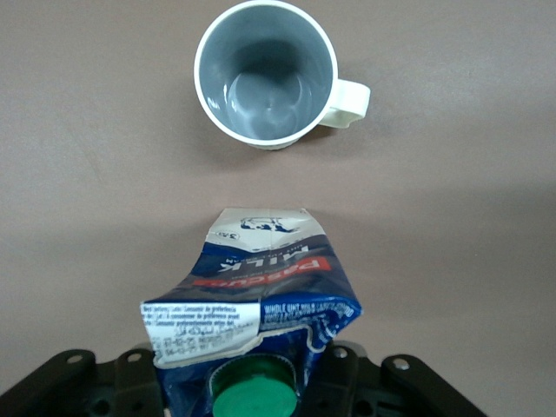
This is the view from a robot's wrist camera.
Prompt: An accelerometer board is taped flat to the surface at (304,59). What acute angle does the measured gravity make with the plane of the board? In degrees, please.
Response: 5 deg.

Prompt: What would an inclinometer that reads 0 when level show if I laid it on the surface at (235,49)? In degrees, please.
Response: 88 deg.

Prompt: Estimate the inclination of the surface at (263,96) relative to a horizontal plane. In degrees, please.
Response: 6 deg.

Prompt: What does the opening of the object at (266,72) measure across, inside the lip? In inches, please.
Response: 3.0 inches.

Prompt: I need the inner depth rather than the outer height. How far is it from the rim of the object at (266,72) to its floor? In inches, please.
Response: 3.5 inches.

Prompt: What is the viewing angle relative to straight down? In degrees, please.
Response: 6 deg.

